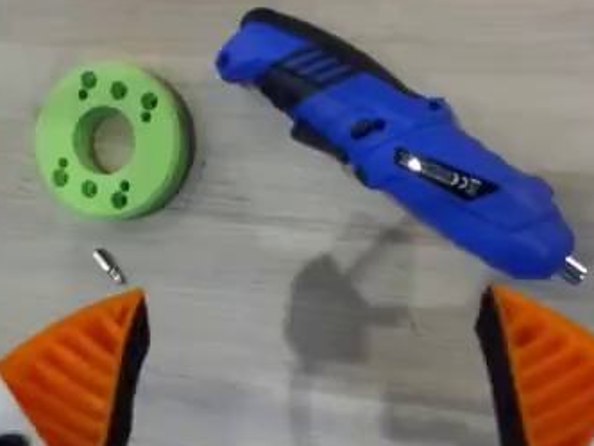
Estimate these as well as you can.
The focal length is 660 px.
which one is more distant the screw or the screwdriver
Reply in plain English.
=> Measured from the camera, the farther of the screw and the screwdriver is the screw.
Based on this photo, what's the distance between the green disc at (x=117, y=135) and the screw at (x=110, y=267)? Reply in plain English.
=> The distance from the green disc to the screw is 7.8 centimetres.
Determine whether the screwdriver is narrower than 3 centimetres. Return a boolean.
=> False
